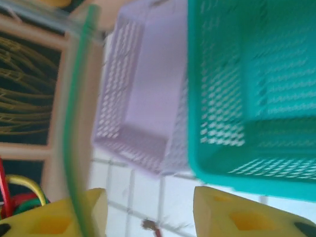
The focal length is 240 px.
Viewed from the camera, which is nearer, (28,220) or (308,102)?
(28,220)

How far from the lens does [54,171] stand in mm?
706

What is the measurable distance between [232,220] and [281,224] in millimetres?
13

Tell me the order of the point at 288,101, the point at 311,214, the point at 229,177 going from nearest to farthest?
the point at 229,177
the point at 311,214
the point at 288,101

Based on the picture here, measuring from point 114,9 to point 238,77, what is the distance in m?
0.47

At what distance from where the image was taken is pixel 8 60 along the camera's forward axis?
631 mm

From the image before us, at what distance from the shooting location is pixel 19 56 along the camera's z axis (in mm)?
651

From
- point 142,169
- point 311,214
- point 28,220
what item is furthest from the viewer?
point 142,169

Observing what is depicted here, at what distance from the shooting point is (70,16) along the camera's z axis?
723mm

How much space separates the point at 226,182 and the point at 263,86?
167 mm

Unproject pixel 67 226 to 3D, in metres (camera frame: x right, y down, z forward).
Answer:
(-0.027, 0.032, 0.068)

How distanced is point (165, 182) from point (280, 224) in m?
0.42

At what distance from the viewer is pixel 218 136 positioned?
1.068 feet

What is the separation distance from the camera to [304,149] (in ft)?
0.99

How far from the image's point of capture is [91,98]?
0.77 m

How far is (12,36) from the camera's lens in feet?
2.10

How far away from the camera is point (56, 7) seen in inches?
26.82

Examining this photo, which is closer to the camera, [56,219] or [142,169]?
[56,219]

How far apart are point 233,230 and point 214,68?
301mm

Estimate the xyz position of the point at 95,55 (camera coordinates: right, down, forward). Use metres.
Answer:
(-0.217, -0.218, 0.797)

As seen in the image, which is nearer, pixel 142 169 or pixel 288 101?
pixel 288 101

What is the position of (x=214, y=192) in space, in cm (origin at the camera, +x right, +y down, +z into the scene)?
(2.0, 2.6, 8.5)

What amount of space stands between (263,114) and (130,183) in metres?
0.34
